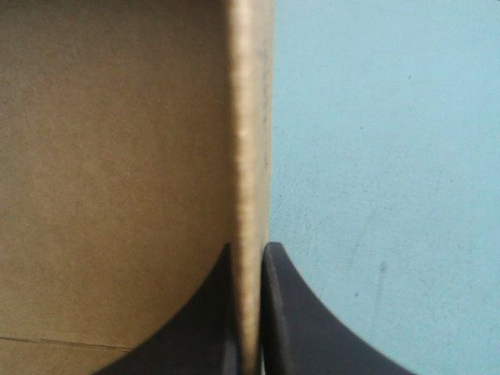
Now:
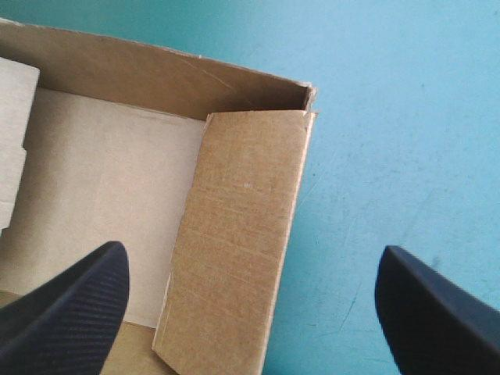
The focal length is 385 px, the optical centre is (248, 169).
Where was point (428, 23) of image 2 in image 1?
[363, 80]
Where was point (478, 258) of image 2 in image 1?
[416, 262]
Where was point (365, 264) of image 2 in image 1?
[326, 270]
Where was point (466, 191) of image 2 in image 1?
[401, 207]
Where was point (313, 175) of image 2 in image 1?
[280, 196]
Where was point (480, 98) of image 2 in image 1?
[405, 136]
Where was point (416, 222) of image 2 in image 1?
[364, 233]
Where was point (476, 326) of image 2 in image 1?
on the gripper
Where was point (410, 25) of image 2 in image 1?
[349, 82]
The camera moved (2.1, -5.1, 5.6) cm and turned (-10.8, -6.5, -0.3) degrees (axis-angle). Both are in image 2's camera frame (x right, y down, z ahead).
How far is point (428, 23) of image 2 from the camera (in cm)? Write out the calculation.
Same point in image 1: (363, 80)
Lens distortion: small
Corrected for the turn = (363, 80) rotated by (10.8, 6.5, 0.3) degrees = (423, -6)
Parallax in y = -6 − 23 = -29 px
Pixels from centre = -6 − 169 = -175 px
Depth = (focal length × move down − pixels from centre × move ahead) ÷ parallax = (385 × (-5.1) − (-175) × 5.6) ÷ (-29) = (-1963.5 − (-980)) ÷ (-29) = -983.5 ÷ (-29) = 33.9 cm
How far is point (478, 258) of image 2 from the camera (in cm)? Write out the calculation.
Same point in image 1: (416, 262)
Lens distortion: small
Corrected for the turn = (416, 262) rotated by (10.8, 6.5, 0.3) degrees = (465, 192)
Parallax in y = 192 − 258 = -66 px
Pixels from centre = 192 − 169 = 23 px
Depth = (focal length × move down − pixels from centre × move ahead) ÷ parallax = (385 × (-5.1) − 23 × 5.6) ÷ (-66) = (-1963.5 − 128.8) ÷ (-66) = -2092.3 ÷ (-66) = 31.7 cm
